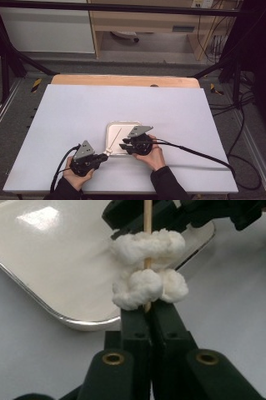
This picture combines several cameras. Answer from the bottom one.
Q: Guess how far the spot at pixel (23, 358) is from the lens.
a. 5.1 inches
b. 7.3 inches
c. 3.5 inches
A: a
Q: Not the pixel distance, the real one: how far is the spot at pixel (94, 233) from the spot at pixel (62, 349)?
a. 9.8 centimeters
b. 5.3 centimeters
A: a
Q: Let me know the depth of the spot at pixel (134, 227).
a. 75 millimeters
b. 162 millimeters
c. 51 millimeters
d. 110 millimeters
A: b
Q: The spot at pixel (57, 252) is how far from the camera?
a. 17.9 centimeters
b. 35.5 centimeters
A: a
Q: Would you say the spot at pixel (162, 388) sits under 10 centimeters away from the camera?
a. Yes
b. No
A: a
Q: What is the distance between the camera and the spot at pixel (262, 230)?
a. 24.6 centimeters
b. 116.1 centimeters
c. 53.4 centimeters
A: a
